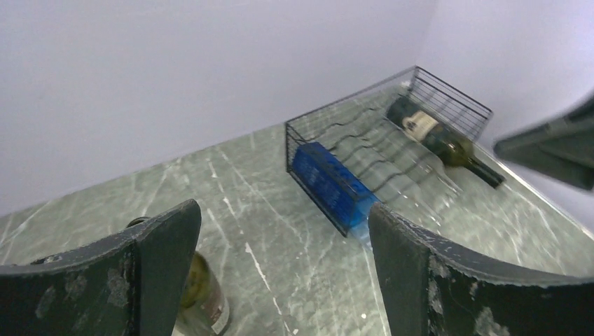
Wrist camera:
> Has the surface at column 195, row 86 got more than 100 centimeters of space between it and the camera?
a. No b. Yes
a
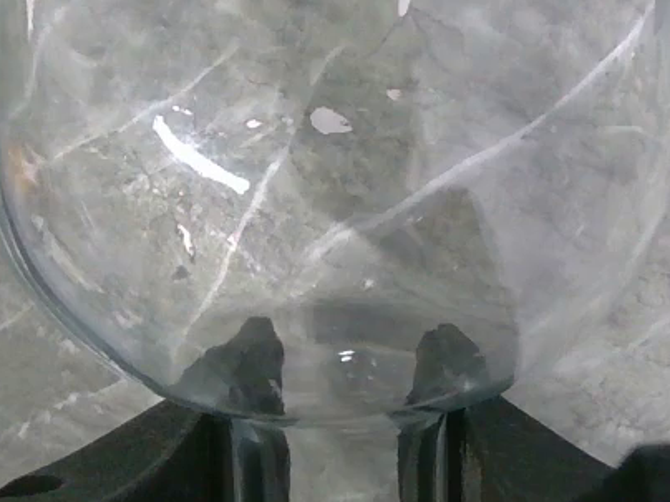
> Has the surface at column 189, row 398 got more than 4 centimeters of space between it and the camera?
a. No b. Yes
b
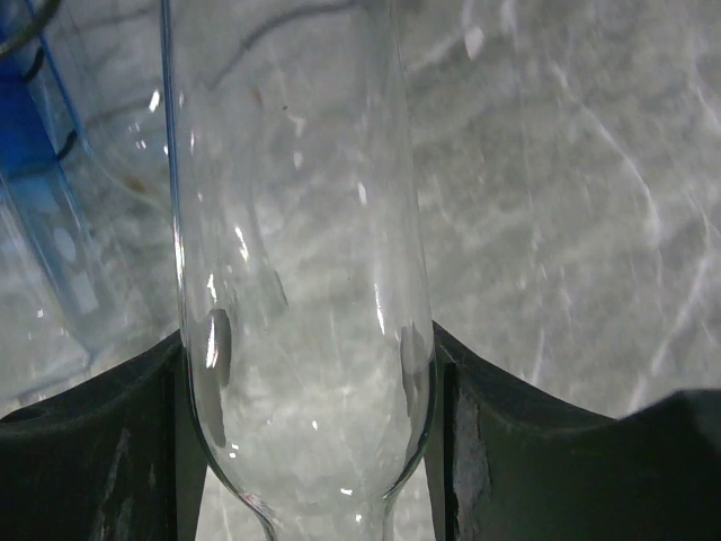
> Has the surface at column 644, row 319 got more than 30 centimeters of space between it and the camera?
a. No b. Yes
a
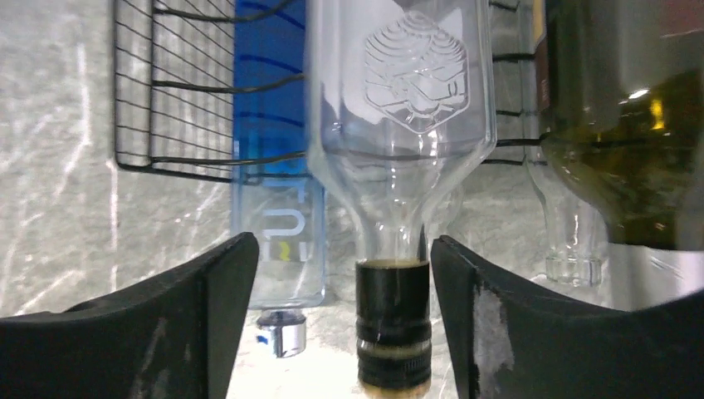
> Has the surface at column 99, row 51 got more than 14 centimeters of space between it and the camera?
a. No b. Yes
b
